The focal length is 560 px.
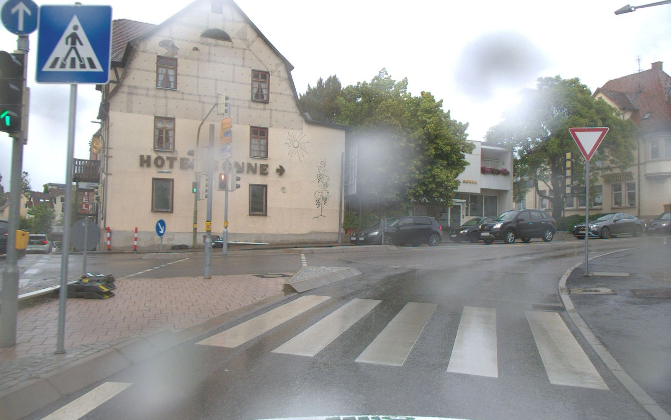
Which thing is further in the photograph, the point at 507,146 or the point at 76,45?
the point at 507,146

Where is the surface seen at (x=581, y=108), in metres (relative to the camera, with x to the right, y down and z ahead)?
(18.76, -7.31, 44.10)

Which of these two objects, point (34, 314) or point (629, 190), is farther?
point (629, 190)

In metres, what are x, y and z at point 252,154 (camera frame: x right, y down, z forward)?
(-4.91, -2.75, 31.16)

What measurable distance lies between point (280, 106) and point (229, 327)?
83.9 ft

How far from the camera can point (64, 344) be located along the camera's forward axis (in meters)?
4.59

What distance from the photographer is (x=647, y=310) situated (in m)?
8.68

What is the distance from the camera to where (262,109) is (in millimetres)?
31400

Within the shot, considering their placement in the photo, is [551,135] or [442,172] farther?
[551,135]

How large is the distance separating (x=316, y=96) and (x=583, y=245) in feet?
84.1

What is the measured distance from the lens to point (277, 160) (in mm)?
31663

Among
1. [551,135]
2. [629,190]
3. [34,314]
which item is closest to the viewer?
[34,314]

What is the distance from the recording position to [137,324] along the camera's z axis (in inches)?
288

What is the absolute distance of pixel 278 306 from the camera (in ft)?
29.2

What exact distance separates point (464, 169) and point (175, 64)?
40.8 m

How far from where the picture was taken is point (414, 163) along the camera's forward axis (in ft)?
114

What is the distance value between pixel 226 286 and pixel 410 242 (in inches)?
641

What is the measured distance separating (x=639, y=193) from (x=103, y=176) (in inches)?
1694

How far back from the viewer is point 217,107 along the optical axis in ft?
99.1

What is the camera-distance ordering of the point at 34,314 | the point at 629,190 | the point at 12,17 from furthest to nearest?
1. the point at 629,190
2. the point at 12,17
3. the point at 34,314

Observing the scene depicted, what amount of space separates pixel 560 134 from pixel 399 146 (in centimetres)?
1649

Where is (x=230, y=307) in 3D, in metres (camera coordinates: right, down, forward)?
(-1.68, 1.46, 8.58)

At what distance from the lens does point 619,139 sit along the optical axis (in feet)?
142
